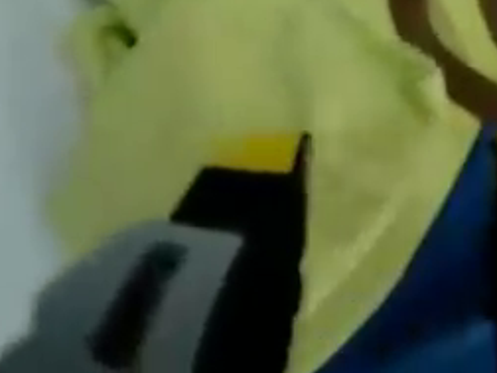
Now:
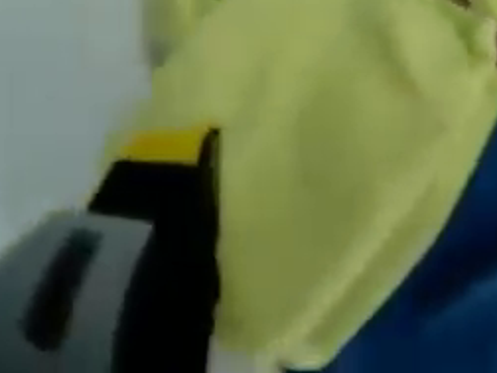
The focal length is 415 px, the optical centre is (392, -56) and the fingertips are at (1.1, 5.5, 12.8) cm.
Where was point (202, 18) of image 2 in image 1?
[109, 77]
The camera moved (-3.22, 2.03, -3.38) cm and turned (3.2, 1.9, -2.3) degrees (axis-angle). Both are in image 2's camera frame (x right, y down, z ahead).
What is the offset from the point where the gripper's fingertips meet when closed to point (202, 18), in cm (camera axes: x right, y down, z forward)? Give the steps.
Match in image 1: (109, 77)
Lens distortion: too large to triangulate
Depth by eye ≈ 14.6 cm
Right of the camera ≈ -7.3 cm
Down from the camera ≈ 2.8 cm
Offset = (right, down, depth) − fingertips = (-7.3, 2.8, 14.6) − (1.1, 5.5, 12.8) = (-8.4, -2.7, 1.8) cm
Between the fingers? no
